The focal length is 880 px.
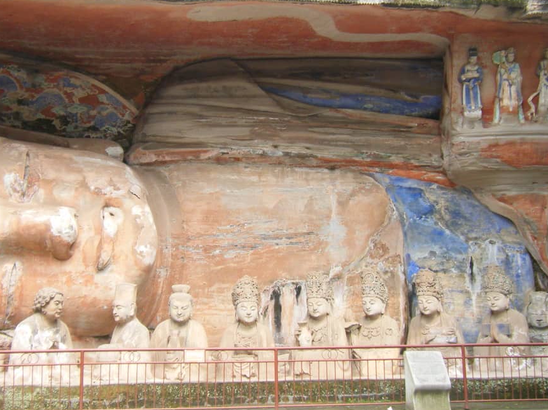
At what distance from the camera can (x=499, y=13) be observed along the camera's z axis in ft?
26.4

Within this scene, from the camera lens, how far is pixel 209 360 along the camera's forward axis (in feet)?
24.1

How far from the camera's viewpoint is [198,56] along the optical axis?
8.99 m

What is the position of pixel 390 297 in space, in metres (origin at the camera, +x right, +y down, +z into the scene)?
(1.17, 0.93, 8.95)

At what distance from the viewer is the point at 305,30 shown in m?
8.53

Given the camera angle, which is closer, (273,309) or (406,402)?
(406,402)

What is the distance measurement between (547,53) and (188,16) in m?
3.51

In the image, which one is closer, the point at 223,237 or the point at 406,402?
the point at 406,402

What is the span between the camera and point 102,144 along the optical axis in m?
9.16

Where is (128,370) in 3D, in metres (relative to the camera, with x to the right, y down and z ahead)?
(-1.11, 1.26, 6.72)

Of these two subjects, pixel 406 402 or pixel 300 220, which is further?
pixel 300 220

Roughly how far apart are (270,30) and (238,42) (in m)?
0.40

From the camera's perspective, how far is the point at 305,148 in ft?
30.3

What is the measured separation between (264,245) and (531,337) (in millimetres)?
2788

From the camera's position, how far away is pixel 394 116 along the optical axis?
930 cm

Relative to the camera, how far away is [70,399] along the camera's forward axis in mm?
6591

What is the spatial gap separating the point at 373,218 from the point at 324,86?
147 cm

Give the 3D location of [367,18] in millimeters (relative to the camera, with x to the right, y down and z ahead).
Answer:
(882, -1759, 8292)

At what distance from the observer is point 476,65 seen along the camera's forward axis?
340 inches

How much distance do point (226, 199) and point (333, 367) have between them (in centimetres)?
220

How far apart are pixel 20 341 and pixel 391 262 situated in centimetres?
383
